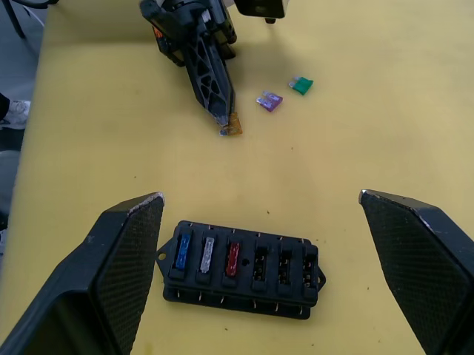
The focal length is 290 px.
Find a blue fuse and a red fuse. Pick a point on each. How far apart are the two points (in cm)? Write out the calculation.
Blue fuse: pixel (180, 262), depth ~ 17.0 cm
Red fuse: pixel (231, 269), depth ~ 17.0 cm
Difference across the image ~ 3.1 cm
Depth difference = 17.0 - 17.0 = 0.0 cm
Straight-line distance = sqrt(difference across the image**2 + depth difference**2) = sqrt(3.1**2 + 0.0**2) = 3.1 cm
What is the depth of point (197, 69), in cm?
23.2
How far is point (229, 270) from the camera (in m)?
0.17
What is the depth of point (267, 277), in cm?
17.6
